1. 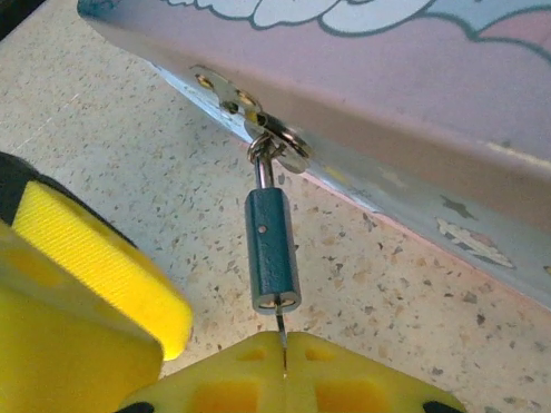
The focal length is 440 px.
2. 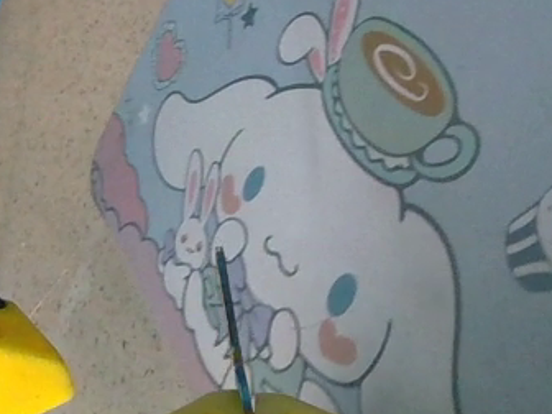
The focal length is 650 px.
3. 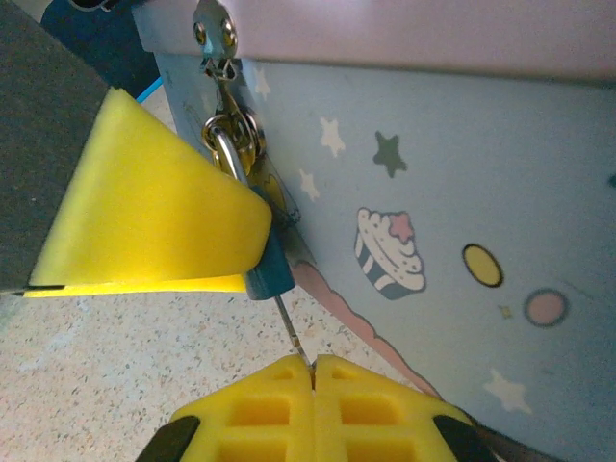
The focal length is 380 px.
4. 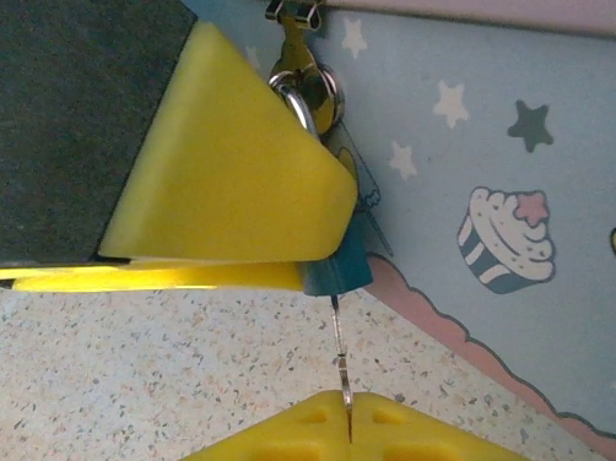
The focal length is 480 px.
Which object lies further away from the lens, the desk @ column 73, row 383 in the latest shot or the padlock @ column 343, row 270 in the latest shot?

The desk.

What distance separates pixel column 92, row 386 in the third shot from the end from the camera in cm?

Around 32.1 cm.

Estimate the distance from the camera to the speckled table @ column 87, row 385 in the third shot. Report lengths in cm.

It's roughly 24.8 cm from the lens.

